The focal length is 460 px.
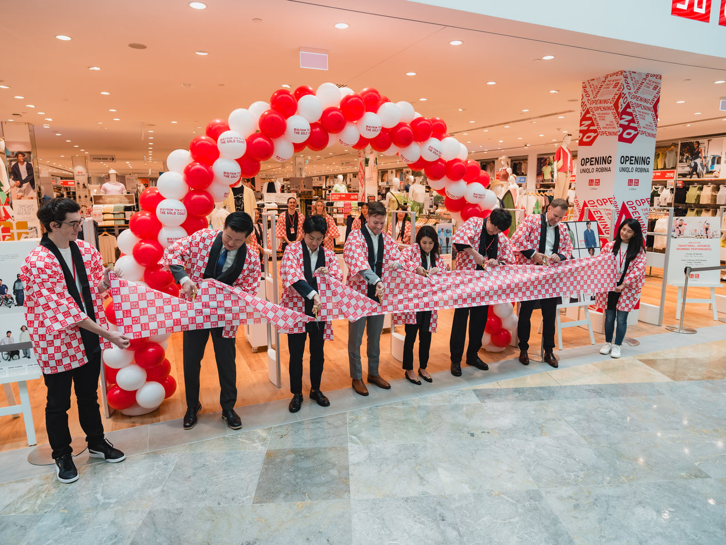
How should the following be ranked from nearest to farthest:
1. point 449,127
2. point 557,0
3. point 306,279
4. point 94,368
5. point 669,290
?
point 94,368, point 306,279, point 557,0, point 669,290, point 449,127

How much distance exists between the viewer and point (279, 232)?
22.4 feet

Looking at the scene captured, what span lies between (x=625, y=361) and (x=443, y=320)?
7.77ft

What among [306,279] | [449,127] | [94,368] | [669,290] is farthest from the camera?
[449,127]

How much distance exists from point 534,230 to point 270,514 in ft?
11.4

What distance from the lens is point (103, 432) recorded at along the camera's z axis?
308cm

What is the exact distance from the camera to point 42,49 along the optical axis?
211 inches

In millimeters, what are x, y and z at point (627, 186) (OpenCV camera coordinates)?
(3555, -1153, 6015)

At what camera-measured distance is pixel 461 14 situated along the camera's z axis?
3973 mm

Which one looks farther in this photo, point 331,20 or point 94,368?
point 331,20

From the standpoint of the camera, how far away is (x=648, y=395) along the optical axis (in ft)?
13.1

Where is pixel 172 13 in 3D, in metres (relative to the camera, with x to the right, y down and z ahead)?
(-1.72, -2.34, 4.16)

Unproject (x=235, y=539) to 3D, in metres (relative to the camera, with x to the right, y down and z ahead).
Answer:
(-0.65, 1.36, 2.35)

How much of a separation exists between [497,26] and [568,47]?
1.16 m

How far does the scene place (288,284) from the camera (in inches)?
138

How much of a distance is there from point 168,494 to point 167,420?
101 centimetres

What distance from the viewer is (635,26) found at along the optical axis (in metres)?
4.64

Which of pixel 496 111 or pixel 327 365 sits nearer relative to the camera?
pixel 327 365

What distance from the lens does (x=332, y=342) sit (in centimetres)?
560

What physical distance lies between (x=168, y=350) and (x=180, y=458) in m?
2.56

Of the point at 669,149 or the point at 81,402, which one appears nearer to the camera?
the point at 81,402

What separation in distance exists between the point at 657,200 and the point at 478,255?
9999mm

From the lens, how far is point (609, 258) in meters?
4.72
